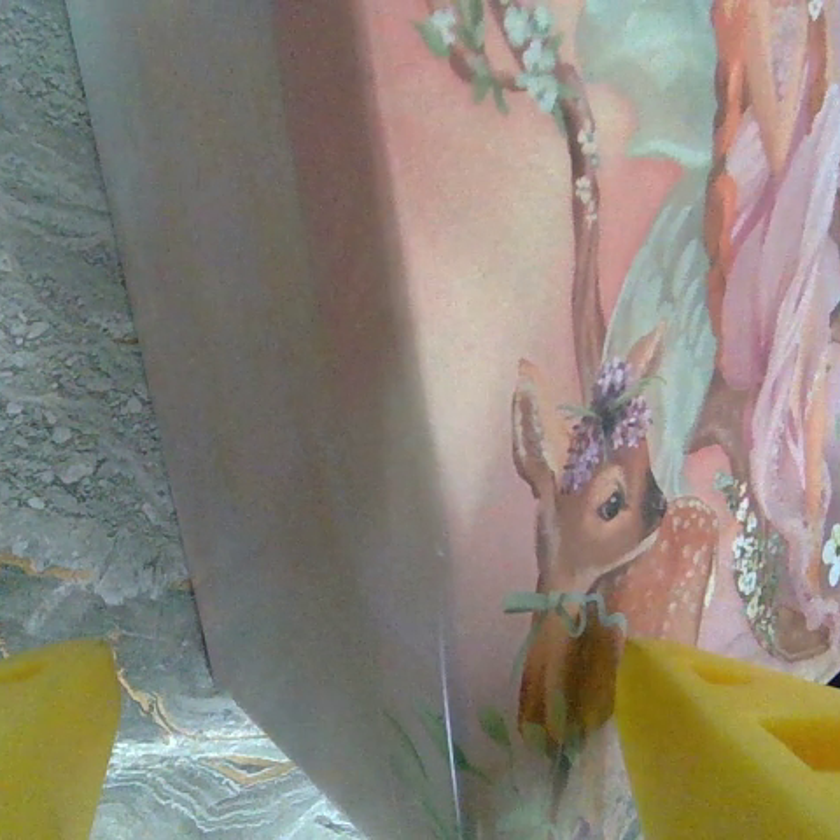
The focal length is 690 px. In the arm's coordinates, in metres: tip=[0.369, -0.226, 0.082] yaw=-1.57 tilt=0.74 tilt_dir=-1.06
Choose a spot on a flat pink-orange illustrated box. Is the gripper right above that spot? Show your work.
Flat pink-orange illustrated box: pixel (361, 350)
Spot straight below the gripper: (355, 674)
Offset right in the image: about -0.008 m
Offset up in the image: about 0.044 m
Image right, in the arm's axes = (cos(yaw), sin(yaw)) = (cos(-1.57), sin(-1.57)) = (0.001, -1.000)
Image up, in the arm's axes = (-sin(yaw), cos(yaw)) = (1.000, 0.001)
Move = offset right * image right + offset up * image up = -0.008 * (0.001, -1.000) + 0.044 * (1.000, 0.001) = (0.044, 0.008) m
Target = tip + move = (0.369, -0.226) + (0.044, 0.008) = (0.413, -0.218) m
Length of the move = sqrt(0.044^2 + 0.008^2) = 0.045 m
Lined up (within 0.02 m)? 0.045 >= 0.02, so no
